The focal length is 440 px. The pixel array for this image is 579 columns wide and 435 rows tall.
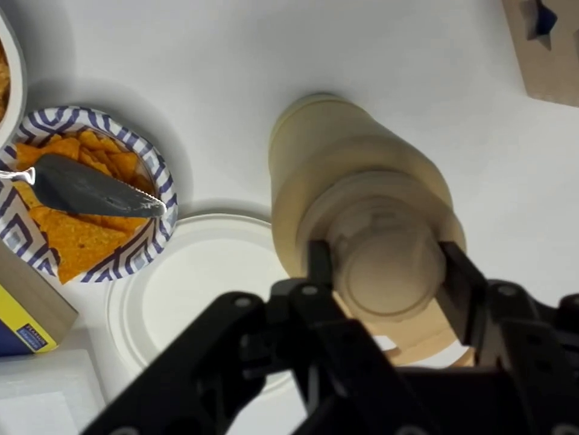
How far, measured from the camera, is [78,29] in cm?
35.0

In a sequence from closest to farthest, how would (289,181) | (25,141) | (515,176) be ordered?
(289,181) → (25,141) → (515,176)

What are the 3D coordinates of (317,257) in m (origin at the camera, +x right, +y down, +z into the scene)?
(0.009, 0.013, 0.148)

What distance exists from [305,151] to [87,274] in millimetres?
257

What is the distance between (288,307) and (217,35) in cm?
29.4

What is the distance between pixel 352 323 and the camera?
0.335 feet

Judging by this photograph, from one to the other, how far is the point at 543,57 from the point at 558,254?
21.3cm

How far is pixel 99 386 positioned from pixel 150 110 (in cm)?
29.6

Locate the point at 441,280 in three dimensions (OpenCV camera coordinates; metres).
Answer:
(0.053, 0.022, 0.154)

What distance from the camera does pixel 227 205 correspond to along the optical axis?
1.348 ft

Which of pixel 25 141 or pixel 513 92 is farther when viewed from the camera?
pixel 513 92

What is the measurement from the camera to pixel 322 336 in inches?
3.81

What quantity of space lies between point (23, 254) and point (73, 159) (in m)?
0.093

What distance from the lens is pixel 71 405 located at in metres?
0.405

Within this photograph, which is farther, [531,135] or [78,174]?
[531,135]

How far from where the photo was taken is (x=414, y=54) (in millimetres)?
369

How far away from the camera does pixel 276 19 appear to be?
1.160 ft

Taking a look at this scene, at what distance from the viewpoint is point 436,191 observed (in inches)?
7.68

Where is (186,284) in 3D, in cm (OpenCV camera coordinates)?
(-10.1, 6.5, 43.5)

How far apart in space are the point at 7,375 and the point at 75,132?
216 mm

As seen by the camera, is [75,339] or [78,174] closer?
[78,174]

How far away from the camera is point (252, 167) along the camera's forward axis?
1.306ft

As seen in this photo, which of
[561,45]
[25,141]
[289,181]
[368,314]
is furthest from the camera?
[25,141]
